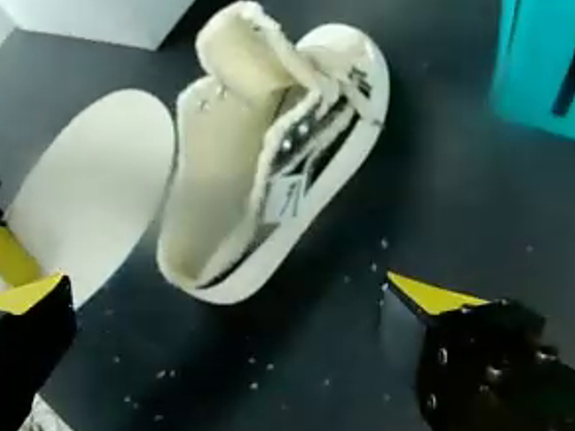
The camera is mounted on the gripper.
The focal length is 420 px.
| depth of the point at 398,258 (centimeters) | 30.1 |
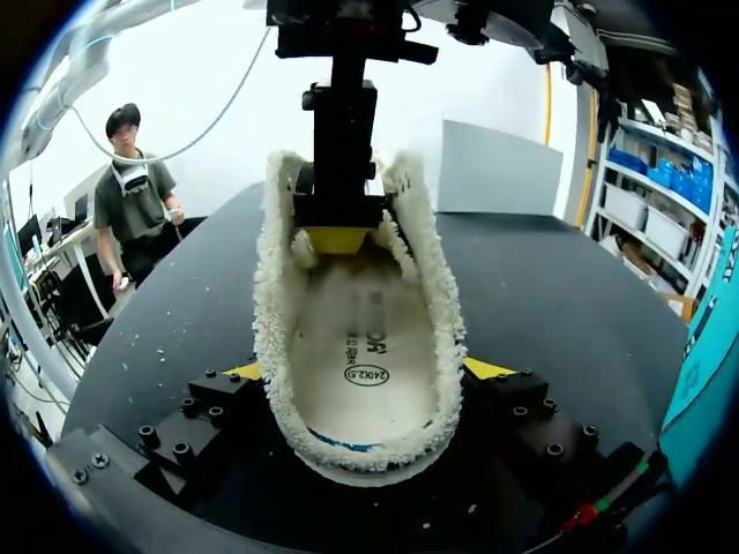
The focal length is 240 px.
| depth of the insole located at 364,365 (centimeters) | 9.4 |
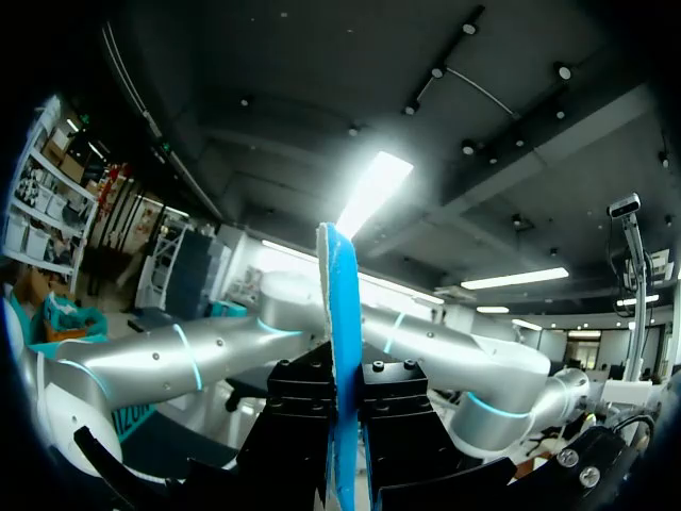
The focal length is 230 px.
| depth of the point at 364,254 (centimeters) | 508.5 |
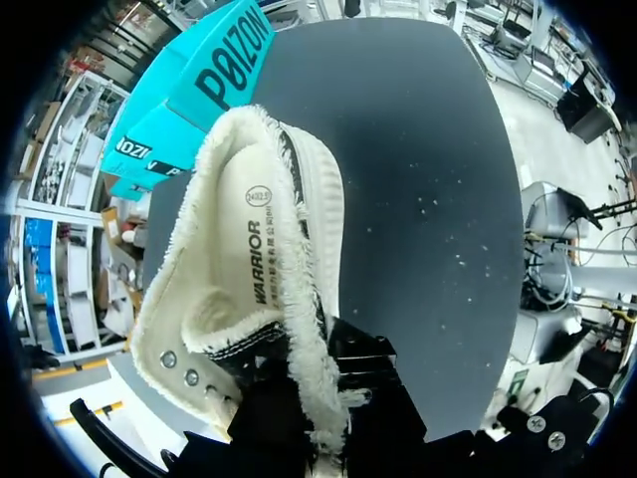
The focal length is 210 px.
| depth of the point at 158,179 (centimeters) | 32.7 |
